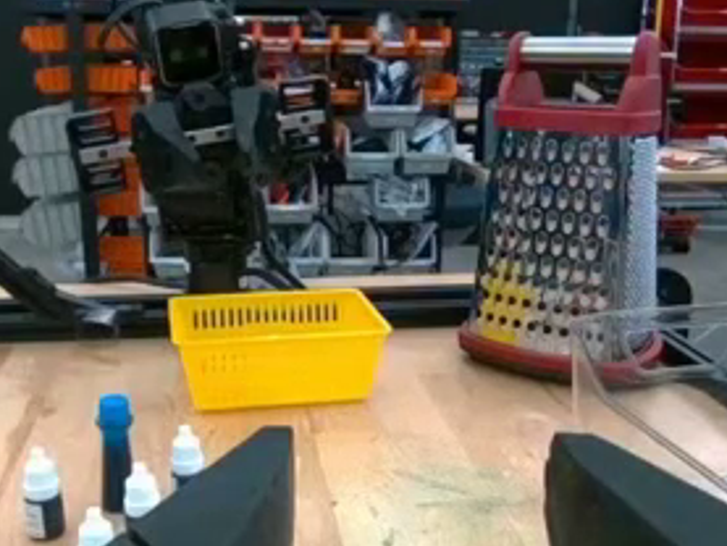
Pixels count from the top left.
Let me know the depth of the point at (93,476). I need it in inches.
~19.7 inches.
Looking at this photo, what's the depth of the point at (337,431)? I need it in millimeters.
~563 millimeters.
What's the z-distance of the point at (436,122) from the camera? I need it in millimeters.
~2317 millimeters.
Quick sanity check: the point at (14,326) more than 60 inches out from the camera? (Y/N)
N.
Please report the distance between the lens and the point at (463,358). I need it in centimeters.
~70.6 centimeters.
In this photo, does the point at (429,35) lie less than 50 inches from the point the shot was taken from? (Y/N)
N.
